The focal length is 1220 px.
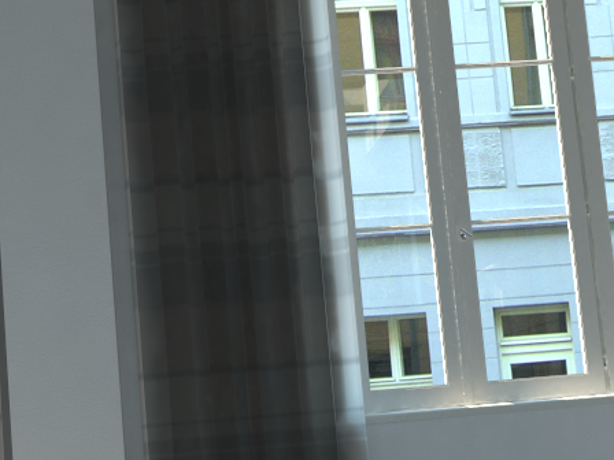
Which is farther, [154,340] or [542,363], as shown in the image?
[542,363]

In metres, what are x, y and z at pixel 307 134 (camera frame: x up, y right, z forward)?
(0.34, 0.00, 4.33)

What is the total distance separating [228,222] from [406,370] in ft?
2.81

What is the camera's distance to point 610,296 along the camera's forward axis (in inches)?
182

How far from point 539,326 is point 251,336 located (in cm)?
113

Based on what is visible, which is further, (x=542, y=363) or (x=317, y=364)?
(x=542, y=363)

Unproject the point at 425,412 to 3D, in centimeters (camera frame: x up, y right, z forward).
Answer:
(-66, 42, 435)

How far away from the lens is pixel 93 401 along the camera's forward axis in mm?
4098

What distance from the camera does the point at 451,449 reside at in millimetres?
4344

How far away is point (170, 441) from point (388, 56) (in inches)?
65.5

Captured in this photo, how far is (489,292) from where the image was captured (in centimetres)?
456

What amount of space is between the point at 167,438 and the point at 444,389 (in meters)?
1.04

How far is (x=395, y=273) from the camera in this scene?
4.53 meters

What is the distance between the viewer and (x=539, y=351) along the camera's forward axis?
4548 mm

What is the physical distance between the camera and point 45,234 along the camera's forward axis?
13.7ft

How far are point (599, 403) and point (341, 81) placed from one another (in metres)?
1.52

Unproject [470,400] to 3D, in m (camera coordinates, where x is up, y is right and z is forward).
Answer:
(-0.63, 0.60, 4.47)

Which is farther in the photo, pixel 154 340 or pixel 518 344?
pixel 518 344

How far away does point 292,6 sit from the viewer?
14.4ft

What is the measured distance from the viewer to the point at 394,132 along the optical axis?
4.61m

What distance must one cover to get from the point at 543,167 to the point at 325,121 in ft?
2.86
